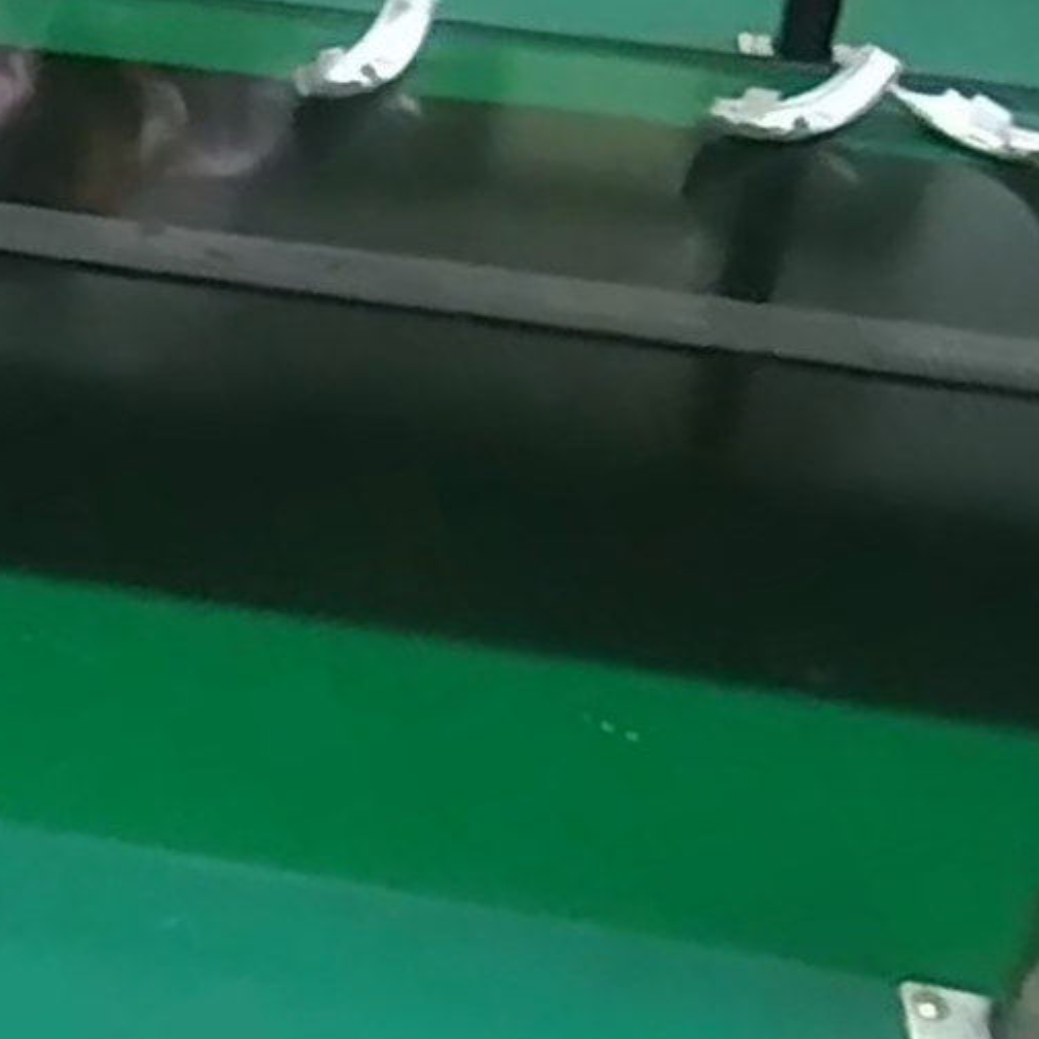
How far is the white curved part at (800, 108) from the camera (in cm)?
113.6
